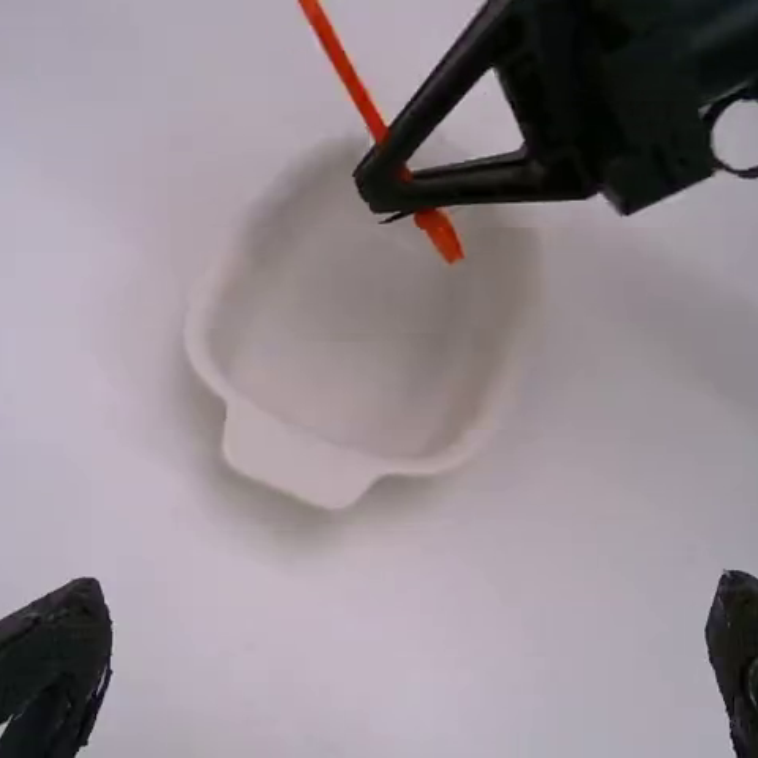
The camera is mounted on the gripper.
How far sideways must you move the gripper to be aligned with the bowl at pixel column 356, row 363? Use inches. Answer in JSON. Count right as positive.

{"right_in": -1.0}

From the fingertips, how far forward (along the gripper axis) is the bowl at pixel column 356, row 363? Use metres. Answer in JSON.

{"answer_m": 0.212}

